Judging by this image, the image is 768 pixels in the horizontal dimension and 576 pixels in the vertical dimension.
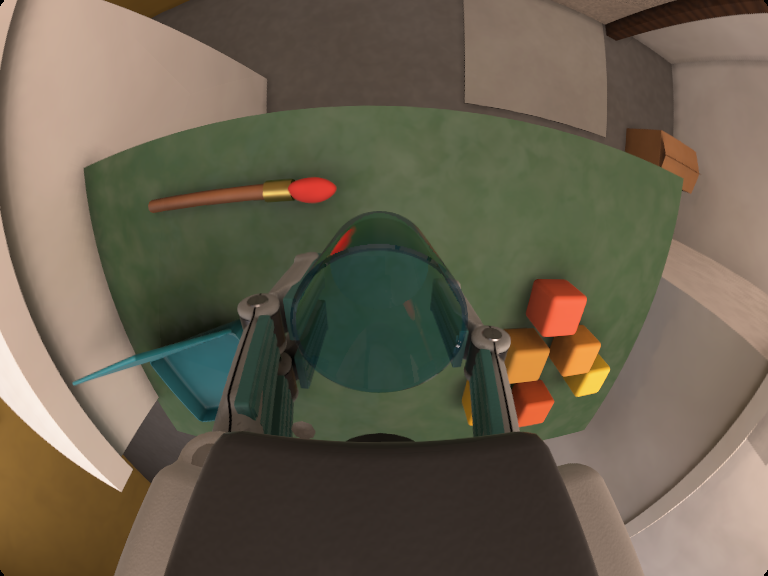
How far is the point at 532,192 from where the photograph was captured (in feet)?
0.877

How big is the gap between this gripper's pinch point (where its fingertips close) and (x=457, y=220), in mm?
186

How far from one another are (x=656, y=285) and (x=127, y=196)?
2.585ft

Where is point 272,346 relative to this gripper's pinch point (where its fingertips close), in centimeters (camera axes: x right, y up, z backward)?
(-3.2, -0.8, 5.0)

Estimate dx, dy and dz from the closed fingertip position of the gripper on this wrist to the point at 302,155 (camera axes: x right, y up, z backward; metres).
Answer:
(-0.076, 0.138, -0.118)

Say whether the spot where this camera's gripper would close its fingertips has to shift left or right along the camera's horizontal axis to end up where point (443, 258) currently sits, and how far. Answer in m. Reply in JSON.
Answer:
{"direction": "right", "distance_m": 0.066}

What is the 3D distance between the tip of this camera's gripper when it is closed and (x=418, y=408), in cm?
32.5

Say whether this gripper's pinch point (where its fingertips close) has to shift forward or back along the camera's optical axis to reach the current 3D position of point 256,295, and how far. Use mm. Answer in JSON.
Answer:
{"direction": "back", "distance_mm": 39}

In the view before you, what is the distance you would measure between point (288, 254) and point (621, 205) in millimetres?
413

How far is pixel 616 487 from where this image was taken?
1.402 feet

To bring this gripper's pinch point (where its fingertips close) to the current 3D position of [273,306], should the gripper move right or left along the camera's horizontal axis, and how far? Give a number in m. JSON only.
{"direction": "left", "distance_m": 0.034}

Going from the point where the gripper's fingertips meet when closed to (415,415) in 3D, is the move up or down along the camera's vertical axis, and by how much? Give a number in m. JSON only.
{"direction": "down", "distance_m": 0.186}

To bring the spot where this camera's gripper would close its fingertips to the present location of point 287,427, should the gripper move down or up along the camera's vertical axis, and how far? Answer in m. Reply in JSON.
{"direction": "down", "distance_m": 0.036}

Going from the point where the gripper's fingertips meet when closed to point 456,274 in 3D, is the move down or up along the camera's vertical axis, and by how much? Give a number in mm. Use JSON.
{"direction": "up", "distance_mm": 25}

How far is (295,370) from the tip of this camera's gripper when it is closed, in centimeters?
4.7

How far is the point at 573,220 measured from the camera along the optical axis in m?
0.280

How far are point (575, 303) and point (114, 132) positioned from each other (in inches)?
27.46

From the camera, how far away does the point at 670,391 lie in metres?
0.352

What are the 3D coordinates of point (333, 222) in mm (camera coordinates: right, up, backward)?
(-51, 66, -281)

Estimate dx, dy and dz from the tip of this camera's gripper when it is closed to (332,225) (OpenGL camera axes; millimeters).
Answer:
(-50, 73, -150)
